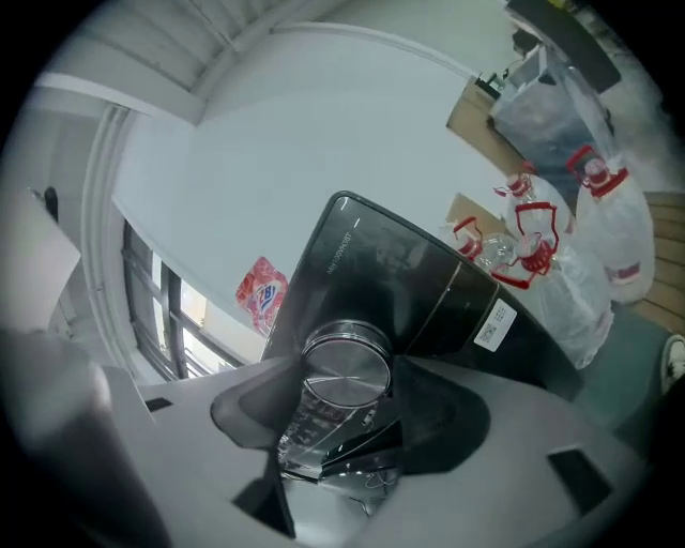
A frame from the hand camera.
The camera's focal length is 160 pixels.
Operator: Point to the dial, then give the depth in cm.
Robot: (x=345, y=363), 10.0 centimetres
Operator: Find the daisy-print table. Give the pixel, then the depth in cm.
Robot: I can't answer that: there isn't a daisy-print table in the photo.
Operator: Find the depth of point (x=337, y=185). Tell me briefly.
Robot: The camera is separated from point (x=337, y=185) by 80.9 centimetres.
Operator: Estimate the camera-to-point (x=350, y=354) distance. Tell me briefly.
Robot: Point (x=350, y=354) appears at a camera distance of 10.0 centimetres.
